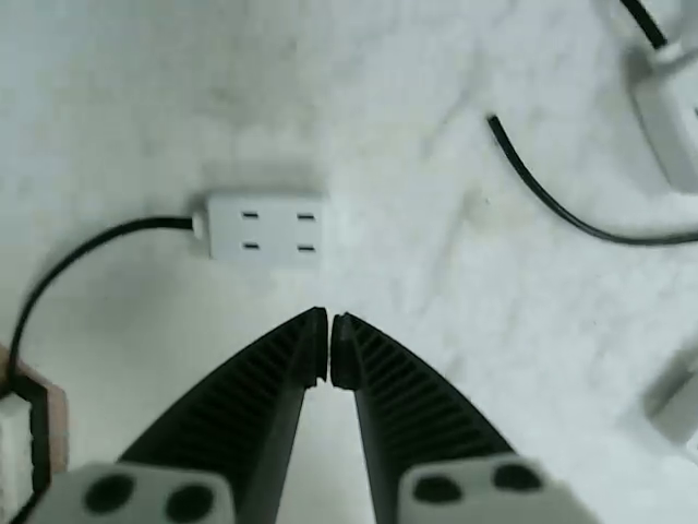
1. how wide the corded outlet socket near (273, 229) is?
2.8 centimetres
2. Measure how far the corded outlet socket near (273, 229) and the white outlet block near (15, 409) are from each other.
14.3 centimetres
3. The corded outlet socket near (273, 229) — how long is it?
4.5 centimetres
